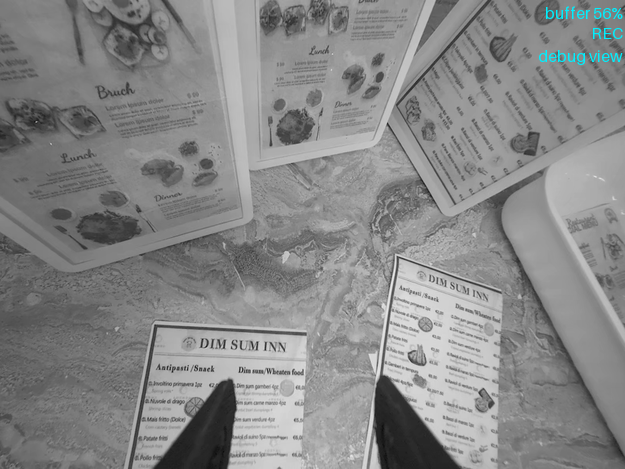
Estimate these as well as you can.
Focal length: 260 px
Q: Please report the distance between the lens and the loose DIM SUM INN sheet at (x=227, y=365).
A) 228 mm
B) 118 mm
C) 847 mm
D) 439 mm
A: A)
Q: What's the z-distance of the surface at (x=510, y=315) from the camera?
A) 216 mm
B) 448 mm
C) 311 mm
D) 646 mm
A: C)
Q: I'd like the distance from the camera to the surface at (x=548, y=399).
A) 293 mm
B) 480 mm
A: A)
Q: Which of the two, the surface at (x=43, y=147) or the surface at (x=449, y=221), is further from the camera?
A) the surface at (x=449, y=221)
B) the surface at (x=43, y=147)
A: A)
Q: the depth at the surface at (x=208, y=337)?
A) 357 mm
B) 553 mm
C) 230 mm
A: C)
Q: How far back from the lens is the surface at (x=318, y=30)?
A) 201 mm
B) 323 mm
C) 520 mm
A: A)
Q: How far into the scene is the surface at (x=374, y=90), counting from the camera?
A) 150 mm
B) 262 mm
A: B)
